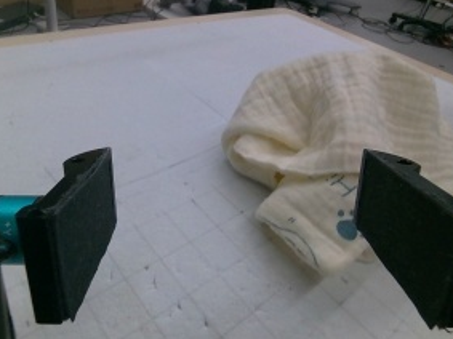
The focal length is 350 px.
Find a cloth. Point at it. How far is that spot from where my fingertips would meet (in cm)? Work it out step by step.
Where the fingertips would meet: at (231, 176), depth ≈ 11.4 cm
Cloth: at (341, 136), depth ≈ 19.2 cm
Forward = object depth - fingertip depth = 19.2 - 11.4 = 7.8 cm
Right of the fingertips ≈ 6.8 cm
Down from the fingertips ≈ -1.7 cm
Total distance = sqrt(forward^2 + right^2 + down^2) = sqrt(7.8^2 + 6.8^2 + (-1.7)^2) = 10.5 cm
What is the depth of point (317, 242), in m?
0.17
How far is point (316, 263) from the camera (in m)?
0.17
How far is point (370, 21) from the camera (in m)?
3.21
